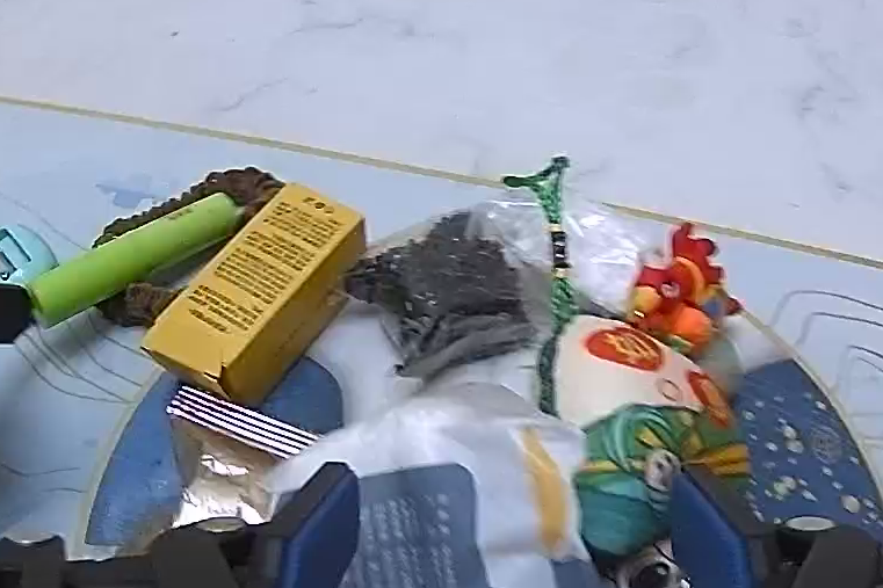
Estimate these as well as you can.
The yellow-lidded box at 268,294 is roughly 4.1 cm across.
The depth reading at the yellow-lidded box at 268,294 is 25.2 cm.
